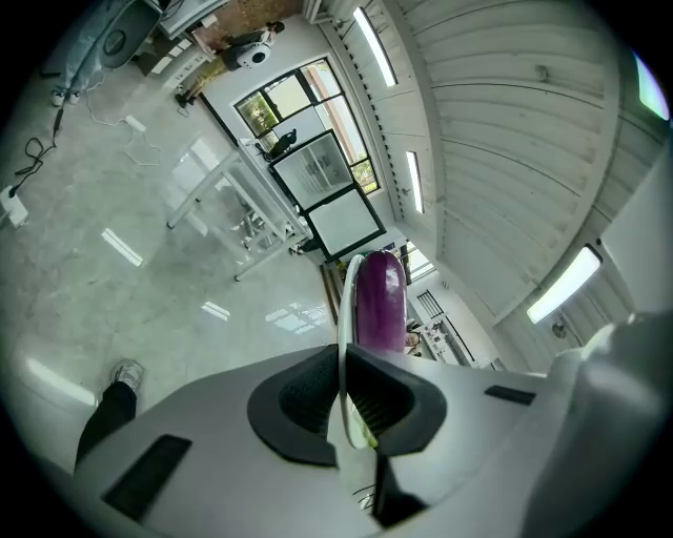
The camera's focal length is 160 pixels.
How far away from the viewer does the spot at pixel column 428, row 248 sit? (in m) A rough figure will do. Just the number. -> 3.9
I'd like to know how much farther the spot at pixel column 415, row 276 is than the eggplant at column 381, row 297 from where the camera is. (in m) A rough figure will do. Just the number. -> 4.3
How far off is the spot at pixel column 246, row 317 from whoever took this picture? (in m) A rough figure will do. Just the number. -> 1.2
